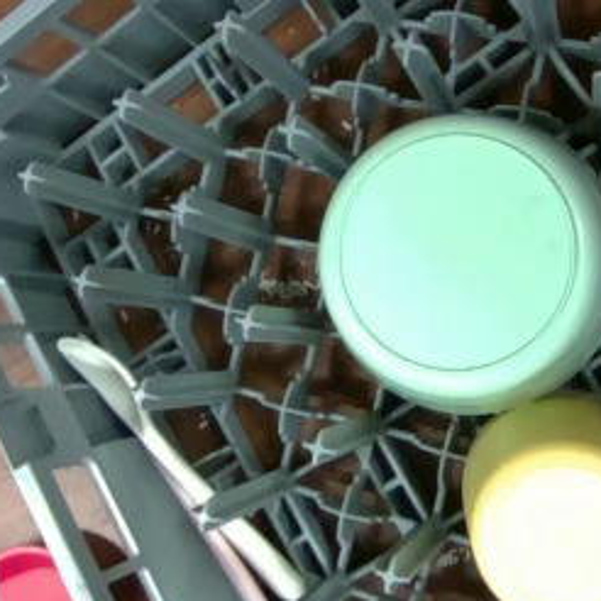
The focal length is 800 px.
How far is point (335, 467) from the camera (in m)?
0.366
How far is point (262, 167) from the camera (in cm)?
38.1
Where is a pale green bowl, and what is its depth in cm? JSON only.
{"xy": [470, 265], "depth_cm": 27.0}
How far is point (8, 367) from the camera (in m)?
0.357
